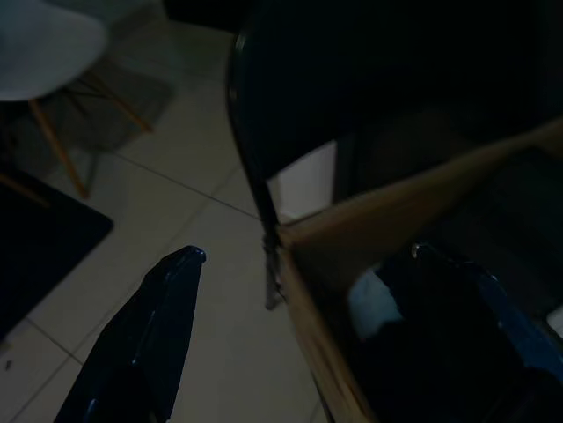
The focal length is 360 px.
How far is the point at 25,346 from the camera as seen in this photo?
870 mm

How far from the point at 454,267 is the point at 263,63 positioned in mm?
290

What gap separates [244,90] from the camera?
0.329 metres

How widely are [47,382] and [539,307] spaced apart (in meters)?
0.970

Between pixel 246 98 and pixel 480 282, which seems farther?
pixel 246 98

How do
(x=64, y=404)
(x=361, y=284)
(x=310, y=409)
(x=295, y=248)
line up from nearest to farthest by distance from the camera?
(x=64, y=404), (x=295, y=248), (x=361, y=284), (x=310, y=409)

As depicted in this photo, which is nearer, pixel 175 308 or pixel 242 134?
pixel 175 308

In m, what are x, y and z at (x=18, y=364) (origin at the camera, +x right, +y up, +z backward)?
(-0.631, -0.361, -0.849)

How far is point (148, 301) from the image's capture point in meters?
0.078

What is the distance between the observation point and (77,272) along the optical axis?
977mm

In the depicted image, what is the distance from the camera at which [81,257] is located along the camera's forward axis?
1.007m

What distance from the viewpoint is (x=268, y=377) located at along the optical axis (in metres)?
0.778

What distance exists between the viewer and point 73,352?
0.853 m

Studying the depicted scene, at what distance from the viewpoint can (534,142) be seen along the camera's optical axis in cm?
38.1

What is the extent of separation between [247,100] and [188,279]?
26.9 cm

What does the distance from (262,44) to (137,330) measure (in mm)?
307

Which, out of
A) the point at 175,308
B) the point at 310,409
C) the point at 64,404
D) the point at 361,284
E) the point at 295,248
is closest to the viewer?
the point at 64,404

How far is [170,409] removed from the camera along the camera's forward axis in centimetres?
8.1

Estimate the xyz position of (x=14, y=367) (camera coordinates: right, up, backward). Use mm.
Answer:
(-637, -368, -846)

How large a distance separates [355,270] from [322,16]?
0.873 feet

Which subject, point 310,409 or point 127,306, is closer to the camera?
point 127,306

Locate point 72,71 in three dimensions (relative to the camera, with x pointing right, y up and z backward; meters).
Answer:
(-0.537, 0.353, -0.904)

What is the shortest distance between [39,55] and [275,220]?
0.948 m
